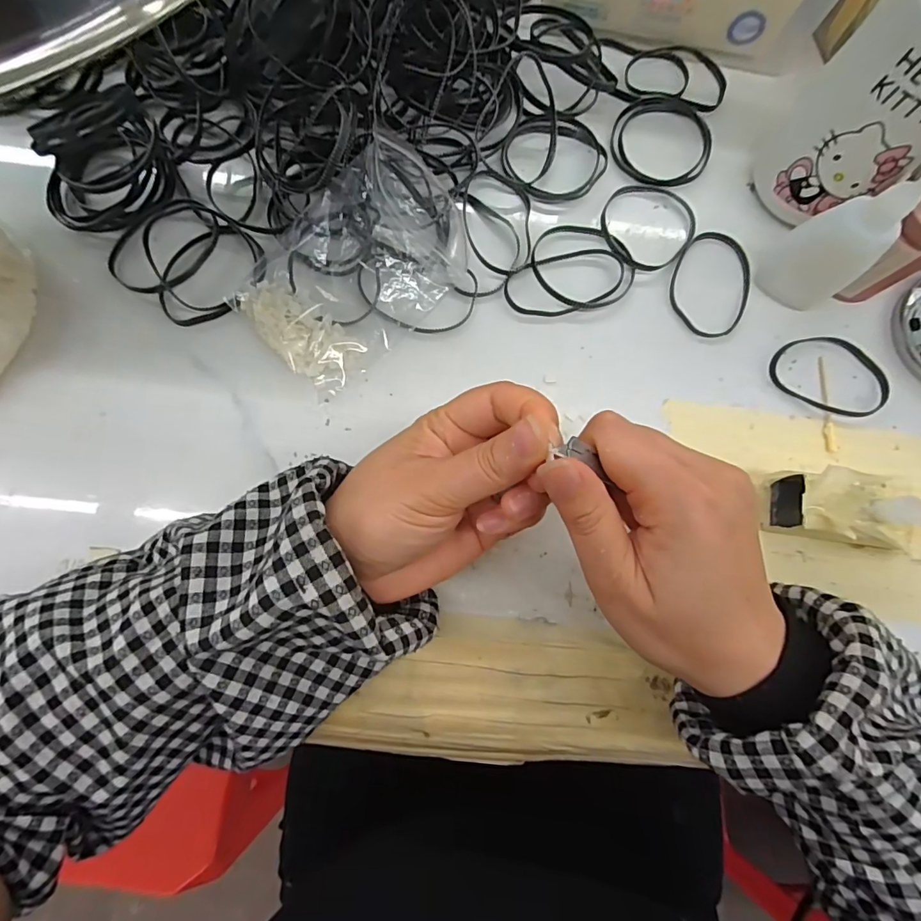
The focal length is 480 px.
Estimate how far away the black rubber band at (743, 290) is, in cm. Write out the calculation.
Opposite edges: (709, 231), (709, 339)
True span ≈ 6.7 cm
Apparent span = 339 − 231 = 108 px
Depth = focal length × true span ÷ apparent span = 480 × 6.7 ÷ 108 = 29.8 cm
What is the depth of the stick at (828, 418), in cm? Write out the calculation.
Opposite edges: (817, 358), (832, 455)
True span ≈ 5.9 cm
Apparent span = √((832 − 817)² + (455 − 358)²) = 98 px
Depth = focal length × true span ÷ apparent span = 480 × 5.9 ÷ 98 = 28.9 cm
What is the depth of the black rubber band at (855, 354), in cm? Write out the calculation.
Opposite edges: (778, 349), (887, 401)
True span ≈ 7.4 cm
Apparent span = √((887 − 778)² + (401 − 349)²) = 121 px
Depth = focal length × true span ÷ apparent span = 480 × 7.4 ÷ 121 = 29.4 cm
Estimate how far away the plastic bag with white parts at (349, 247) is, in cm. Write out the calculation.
Opposite edges: (438, 180), (278, 356)
True span ≈ 13.9 cm
Apparent span = √((438 − 278)² + (356 − 180)²) = 238 px
Depth = focal length × true span ÷ apparent span = 480 × 13.9 ÷ 238 = 28.0 cm
